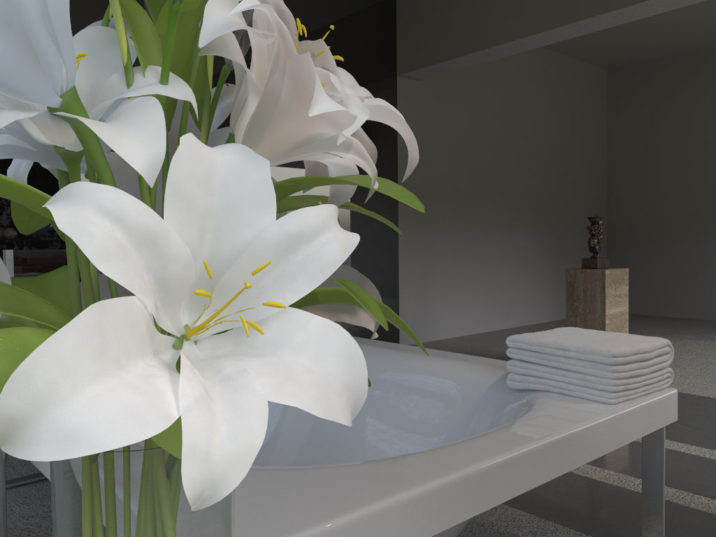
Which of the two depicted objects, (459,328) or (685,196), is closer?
(459,328)

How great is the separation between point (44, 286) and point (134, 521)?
0.78 feet

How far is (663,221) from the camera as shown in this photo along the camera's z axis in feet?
23.6

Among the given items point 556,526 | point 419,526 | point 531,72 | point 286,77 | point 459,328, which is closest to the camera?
point 286,77

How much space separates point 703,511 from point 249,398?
2.19m

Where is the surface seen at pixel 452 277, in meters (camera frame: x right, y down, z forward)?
(0.89, 0.15, 5.80)

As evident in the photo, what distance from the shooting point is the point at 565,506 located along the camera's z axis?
81.6 inches

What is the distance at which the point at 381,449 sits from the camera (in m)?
2.03

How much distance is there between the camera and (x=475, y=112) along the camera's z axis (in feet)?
19.6

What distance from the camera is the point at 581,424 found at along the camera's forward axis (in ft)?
4.23

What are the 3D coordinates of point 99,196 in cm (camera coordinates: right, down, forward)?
(-13, -3, 32)

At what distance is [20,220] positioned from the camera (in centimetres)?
65

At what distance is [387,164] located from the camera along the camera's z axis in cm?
522

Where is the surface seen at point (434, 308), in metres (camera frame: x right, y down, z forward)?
(0.70, 0.42, 5.64)

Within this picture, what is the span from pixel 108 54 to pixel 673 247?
25.3 feet

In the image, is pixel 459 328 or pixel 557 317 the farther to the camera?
pixel 557 317

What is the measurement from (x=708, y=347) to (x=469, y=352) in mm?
1987

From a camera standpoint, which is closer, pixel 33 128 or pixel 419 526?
pixel 33 128

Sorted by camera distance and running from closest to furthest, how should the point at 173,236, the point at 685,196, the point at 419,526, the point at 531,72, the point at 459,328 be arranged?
the point at 173,236 → the point at 419,526 → the point at 459,328 → the point at 531,72 → the point at 685,196

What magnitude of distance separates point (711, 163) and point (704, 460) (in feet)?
17.5

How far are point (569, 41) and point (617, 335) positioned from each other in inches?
225

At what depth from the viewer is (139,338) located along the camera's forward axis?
33 centimetres

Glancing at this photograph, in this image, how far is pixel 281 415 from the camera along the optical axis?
2453 millimetres
